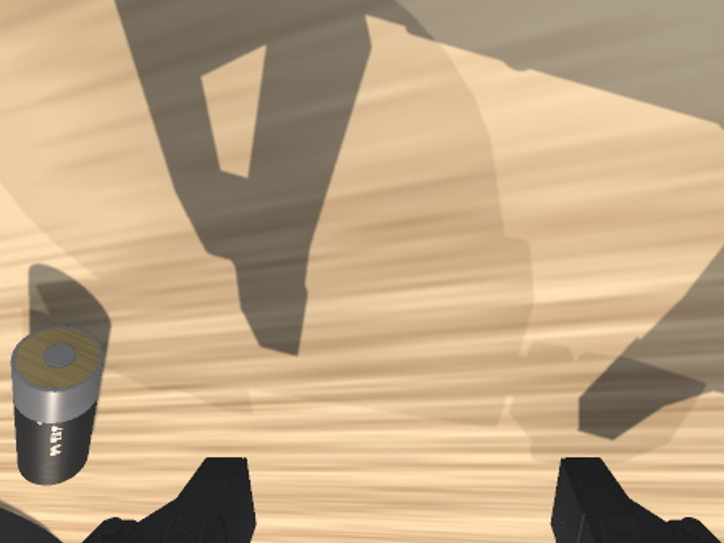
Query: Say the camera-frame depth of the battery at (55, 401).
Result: 14.3 centimeters
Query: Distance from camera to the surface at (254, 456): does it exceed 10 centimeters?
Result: Yes
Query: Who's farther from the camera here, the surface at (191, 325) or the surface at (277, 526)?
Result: The surface at (277, 526)
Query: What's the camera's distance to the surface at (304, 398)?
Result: 15.1 centimeters
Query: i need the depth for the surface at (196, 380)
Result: 15.8 centimeters
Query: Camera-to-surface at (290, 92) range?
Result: 9.0 centimeters
